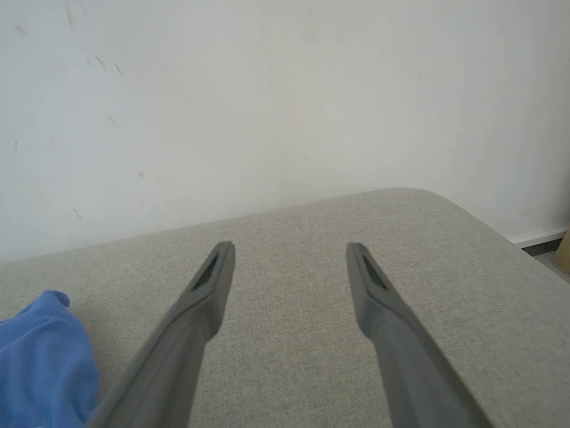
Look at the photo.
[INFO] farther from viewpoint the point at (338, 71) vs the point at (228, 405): The point at (338, 71).
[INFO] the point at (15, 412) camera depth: 170 millimeters.
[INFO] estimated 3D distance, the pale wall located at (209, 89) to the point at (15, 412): 403 millimeters.
